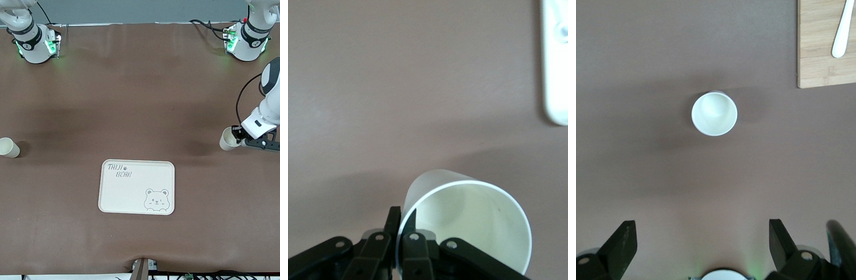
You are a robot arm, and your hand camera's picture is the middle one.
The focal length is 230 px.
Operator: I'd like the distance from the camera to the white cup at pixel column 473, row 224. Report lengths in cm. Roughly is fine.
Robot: approximately 20 cm
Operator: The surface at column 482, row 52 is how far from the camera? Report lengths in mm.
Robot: approximately 319 mm
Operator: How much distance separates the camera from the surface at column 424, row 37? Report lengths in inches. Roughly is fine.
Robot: approximately 12 in
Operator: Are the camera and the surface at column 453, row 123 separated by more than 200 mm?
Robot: yes
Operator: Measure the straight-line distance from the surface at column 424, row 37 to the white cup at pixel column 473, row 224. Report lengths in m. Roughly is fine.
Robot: approximately 0.24 m
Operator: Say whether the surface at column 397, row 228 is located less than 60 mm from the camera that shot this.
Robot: no
